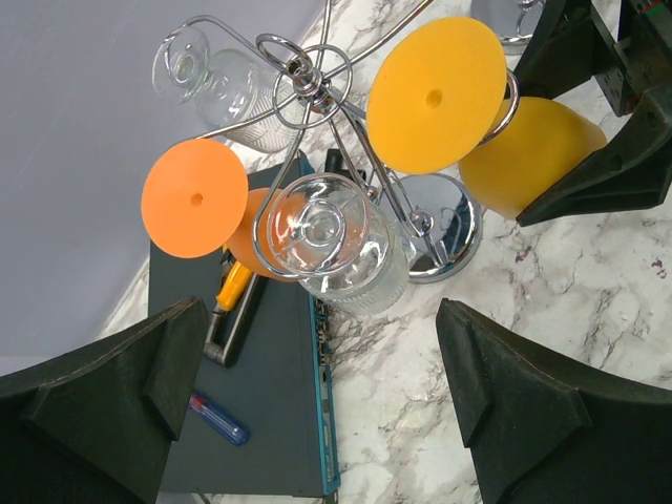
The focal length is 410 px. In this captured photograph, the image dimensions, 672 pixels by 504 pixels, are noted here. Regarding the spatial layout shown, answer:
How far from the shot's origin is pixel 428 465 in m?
0.478

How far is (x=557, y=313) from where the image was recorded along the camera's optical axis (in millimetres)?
461

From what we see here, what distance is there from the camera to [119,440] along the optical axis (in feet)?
0.306

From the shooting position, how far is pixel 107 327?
29.16 inches

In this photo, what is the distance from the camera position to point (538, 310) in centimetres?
46.9

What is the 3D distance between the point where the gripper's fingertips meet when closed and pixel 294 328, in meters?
0.400

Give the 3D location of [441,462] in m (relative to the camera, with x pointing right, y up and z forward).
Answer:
(0.118, -0.238, 0.474)

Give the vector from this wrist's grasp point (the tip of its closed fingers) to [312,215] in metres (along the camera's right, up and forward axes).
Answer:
(-0.008, 0.041, 0.073)

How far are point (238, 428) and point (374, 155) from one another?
381 millimetres

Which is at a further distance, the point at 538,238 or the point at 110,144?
the point at 110,144

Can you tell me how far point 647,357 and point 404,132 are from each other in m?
0.393

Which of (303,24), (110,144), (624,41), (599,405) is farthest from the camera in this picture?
(303,24)

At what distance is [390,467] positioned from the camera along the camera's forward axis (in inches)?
19.45

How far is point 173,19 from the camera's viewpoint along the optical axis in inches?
21.96

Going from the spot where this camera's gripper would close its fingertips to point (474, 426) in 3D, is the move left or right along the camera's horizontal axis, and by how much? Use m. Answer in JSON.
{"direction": "right", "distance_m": 0.045}

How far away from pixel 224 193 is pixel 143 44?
1.429 ft

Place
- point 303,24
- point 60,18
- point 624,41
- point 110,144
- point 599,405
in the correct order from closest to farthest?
point 599,405
point 624,41
point 60,18
point 110,144
point 303,24

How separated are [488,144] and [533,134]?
0.082 feet

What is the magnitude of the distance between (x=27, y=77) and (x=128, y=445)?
56.0cm

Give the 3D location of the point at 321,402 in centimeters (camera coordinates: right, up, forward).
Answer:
(-2.2, -18.0, 50.7)

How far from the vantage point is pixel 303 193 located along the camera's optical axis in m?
0.223

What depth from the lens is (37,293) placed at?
2.082 ft

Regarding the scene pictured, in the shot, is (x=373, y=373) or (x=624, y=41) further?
(x=373, y=373)

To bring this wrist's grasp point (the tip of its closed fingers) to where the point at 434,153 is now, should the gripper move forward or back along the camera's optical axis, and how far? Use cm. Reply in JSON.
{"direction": "forward", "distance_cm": 4.3}

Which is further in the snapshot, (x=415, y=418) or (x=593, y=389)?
(x=415, y=418)

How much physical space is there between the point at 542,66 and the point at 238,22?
1.703 feet

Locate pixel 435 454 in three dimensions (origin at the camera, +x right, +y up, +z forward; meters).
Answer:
(0.112, -0.230, 0.478)
